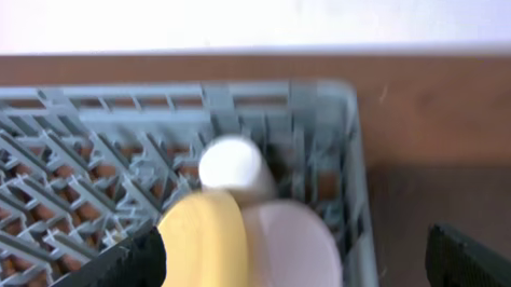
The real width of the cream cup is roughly 5.9 centimeters.
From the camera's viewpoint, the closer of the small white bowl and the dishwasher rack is the small white bowl.
